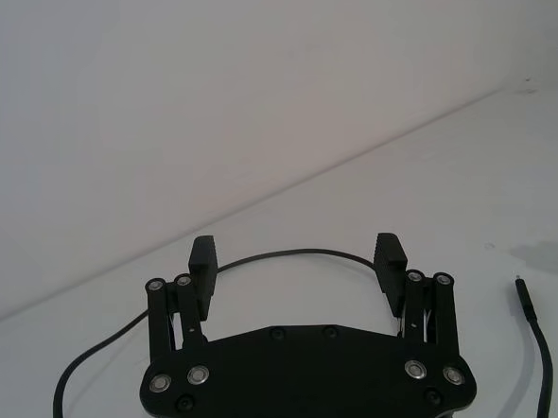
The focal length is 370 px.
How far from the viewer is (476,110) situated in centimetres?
67.8

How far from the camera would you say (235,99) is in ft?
1.471

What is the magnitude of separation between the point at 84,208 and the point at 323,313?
10.97 inches

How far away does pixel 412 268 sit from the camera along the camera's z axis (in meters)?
0.341

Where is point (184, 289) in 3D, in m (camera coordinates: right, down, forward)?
(-0.037, 0.031, 0.145)

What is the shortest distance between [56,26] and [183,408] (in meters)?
0.375

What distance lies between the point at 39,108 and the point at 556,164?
1.972 ft

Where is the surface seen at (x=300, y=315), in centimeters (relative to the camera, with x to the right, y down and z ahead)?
(1.8, 9.1, 31.6)

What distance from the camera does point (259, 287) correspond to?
36.1cm

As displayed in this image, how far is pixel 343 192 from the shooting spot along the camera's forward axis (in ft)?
1.596

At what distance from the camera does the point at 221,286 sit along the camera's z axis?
37.6 cm

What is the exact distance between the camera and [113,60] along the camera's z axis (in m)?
0.372

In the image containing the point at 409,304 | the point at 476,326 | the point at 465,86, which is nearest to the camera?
the point at 409,304

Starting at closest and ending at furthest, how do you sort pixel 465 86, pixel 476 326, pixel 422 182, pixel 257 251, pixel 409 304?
pixel 409 304, pixel 476 326, pixel 257 251, pixel 422 182, pixel 465 86

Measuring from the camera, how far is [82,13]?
1.140 feet

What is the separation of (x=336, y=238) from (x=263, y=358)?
304 mm

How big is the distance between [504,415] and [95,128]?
1.374 ft

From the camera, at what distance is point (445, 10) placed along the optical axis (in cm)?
57.7

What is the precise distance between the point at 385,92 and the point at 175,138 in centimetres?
33.3

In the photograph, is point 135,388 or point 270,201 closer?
point 135,388

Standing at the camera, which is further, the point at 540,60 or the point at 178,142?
the point at 540,60

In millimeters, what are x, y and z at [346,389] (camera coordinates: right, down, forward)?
(18, 47, 96)

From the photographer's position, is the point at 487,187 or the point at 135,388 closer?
the point at 135,388
